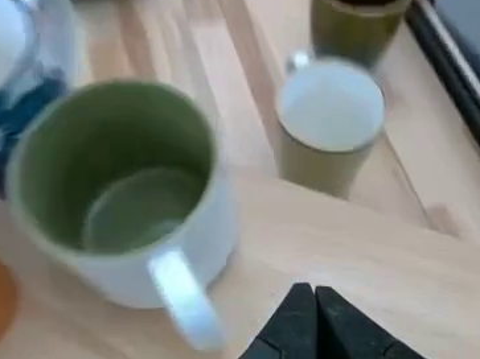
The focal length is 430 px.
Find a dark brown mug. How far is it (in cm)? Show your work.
Location: (355, 16)
Edges: (311, 29), (396, 29)
Span in the image = 396 - 311 = 85 px
Physical span ≈ 8.5 cm
Depth = focal length * physical span / span in the image = 430 * 8.5 / 85 = 43.0 cm
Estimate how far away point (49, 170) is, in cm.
20.1
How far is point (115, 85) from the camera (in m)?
0.20
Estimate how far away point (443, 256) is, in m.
0.27
